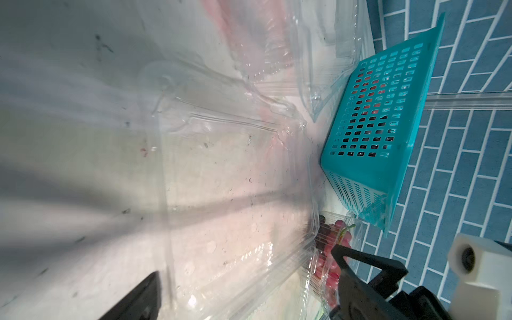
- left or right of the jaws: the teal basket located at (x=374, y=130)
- Right for the teal basket located at (x=374, y=130).
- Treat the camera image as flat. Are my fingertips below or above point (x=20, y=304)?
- The fingertips appear above point (x=20, y=304) in the camera image.
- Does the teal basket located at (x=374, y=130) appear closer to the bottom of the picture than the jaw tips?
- No.
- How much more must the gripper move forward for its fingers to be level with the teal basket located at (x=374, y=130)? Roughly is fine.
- About 18 centimeters along the axis.
